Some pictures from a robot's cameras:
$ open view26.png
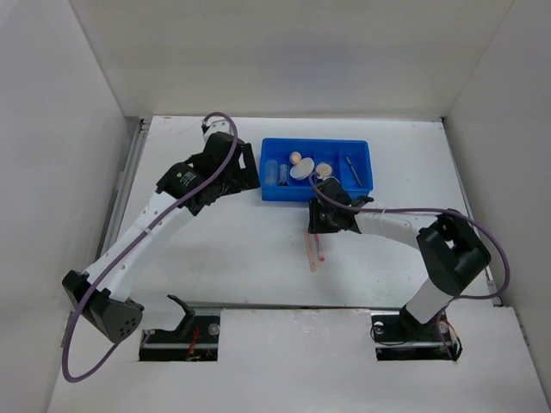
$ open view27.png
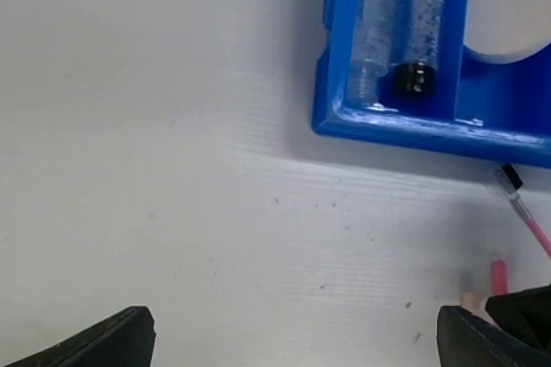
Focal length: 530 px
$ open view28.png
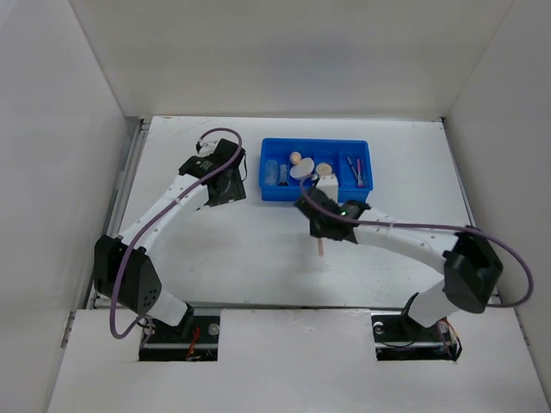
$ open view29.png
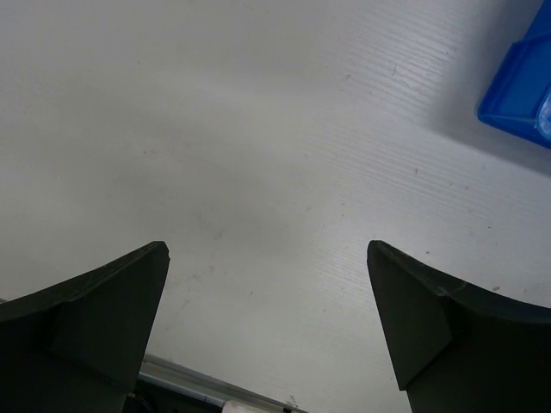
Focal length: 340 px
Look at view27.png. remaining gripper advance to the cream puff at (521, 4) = 0.29 metres
